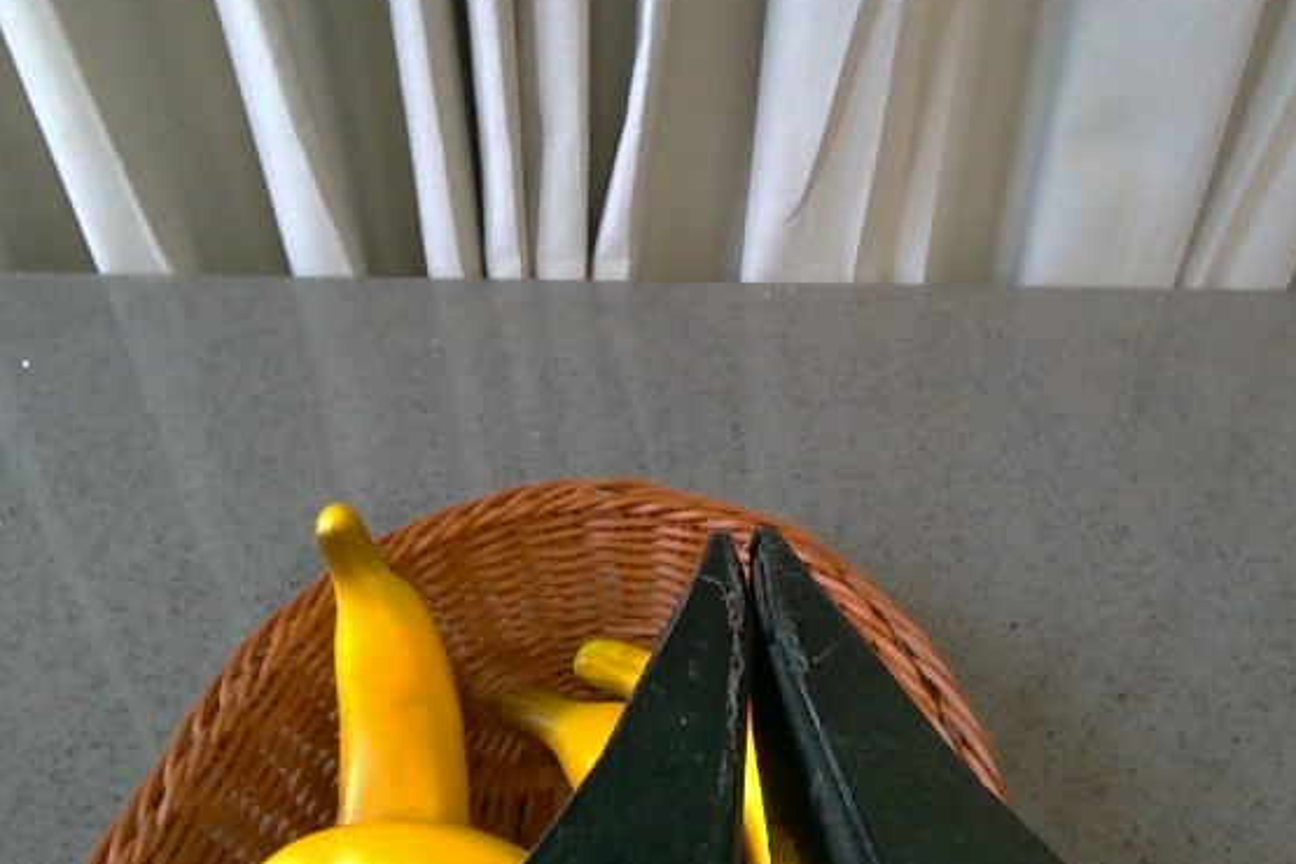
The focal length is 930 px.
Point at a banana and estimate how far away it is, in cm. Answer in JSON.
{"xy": [402, 760], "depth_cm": 25.5}
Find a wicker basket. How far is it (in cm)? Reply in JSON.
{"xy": [526, 573], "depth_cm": 35.1}
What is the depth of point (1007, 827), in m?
0.061
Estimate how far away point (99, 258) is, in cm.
63.2
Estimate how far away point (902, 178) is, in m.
0.569
